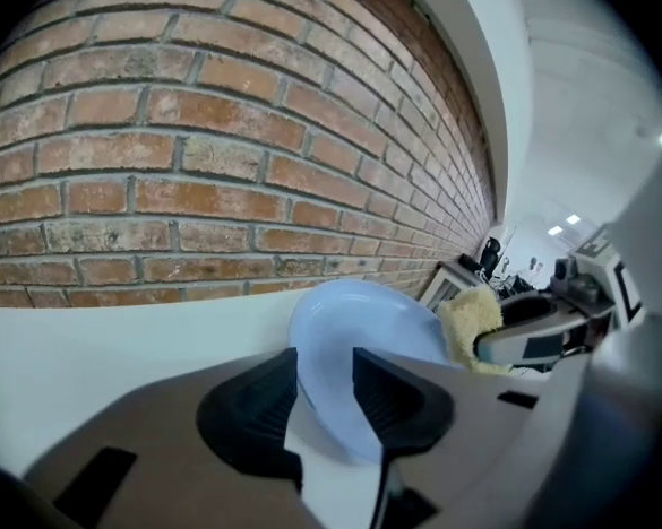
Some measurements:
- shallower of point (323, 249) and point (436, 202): point (323, 249)
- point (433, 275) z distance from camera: 41.3 inches
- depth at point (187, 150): 6.3 inches
